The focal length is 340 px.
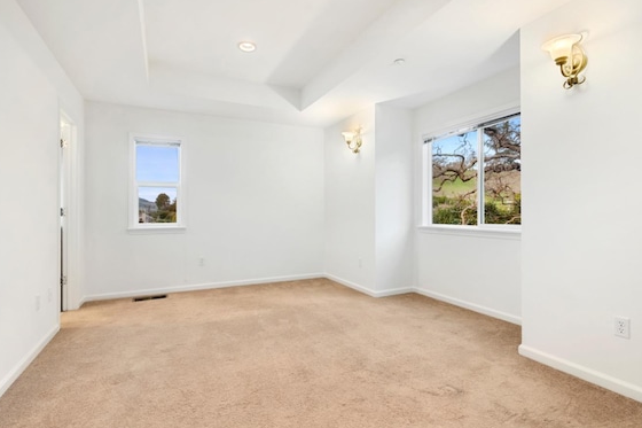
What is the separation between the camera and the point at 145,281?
4.40 metres

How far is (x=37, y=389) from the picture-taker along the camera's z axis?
207 centimetres

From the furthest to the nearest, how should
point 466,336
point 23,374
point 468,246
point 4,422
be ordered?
1. point 468,246
2. point 466,336
3. point 23,374
4. point 4,422

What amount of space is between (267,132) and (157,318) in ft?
9.83

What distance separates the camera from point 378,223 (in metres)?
4.35

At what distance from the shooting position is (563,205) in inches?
91.4

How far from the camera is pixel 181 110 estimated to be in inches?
178

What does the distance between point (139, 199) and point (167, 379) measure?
2930 millimetres

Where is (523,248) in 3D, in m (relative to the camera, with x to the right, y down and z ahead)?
(1.52, 0.26, 2.59)

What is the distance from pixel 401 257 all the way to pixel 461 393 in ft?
8.25

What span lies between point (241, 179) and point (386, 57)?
282cm

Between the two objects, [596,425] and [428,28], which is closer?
[596,425]

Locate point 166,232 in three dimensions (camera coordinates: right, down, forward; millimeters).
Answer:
(-2084, 245, 4523)

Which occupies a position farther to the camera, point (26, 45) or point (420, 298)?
point (420, 298)

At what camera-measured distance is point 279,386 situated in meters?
2.14

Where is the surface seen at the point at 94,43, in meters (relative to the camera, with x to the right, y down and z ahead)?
(-1.84, -1.39, 2.69)

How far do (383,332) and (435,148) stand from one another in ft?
8.18

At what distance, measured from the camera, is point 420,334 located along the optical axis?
305 cm

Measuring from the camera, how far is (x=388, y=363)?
247cm

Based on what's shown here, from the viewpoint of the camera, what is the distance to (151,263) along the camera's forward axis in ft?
14.6

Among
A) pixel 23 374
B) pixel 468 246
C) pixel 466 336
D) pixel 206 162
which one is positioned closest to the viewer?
pixel 23 374

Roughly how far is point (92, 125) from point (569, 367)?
5273 millimetres

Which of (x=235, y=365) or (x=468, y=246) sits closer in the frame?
(x=235, y=365)
